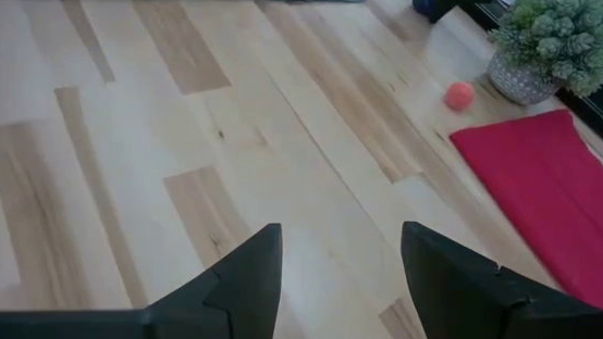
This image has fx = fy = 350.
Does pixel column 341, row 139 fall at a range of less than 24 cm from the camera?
no

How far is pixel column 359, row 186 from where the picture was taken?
30.0 cm

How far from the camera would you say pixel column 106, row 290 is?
19.6 cm

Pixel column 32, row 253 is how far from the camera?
19.6 cm

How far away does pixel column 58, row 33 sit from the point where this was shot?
29.4 cm

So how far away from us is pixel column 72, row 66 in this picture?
27.9 cm

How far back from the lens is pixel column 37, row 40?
28.3 cm

